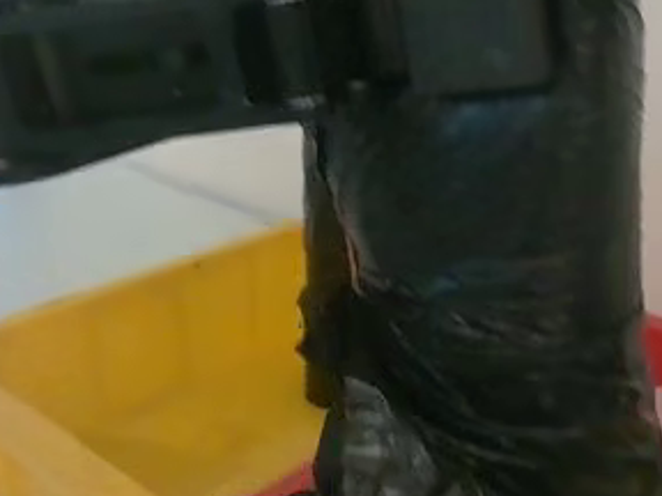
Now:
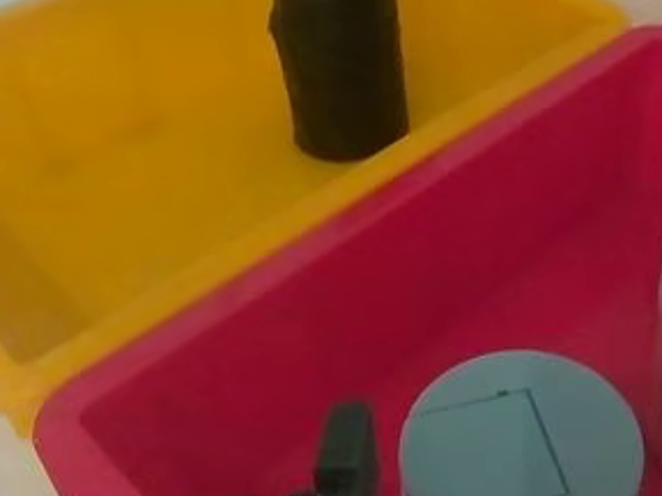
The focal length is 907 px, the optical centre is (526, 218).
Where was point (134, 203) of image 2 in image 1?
[178, 442]
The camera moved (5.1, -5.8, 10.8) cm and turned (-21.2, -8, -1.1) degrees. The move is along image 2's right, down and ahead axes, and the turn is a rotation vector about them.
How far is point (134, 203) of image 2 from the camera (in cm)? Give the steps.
Match in image 1: (178, 442)
Lens distortion: small
Corrected for the turn = (178, 442) rotated by (21.2, 8, 1.1) degrees = (322, 94)
Parallax in x = 322 − 134 = 188 px
Pixels from centre = 322 − 526 = -204 px
Depth = (focal length × move right − pixels from centre × move ahead) / parallax = (907 × 5.1 − (-204) × 10.8) / 188 = (4625.7 − (-2203.2)) / 188 = 6828.9 / 188 = 36.3 cm
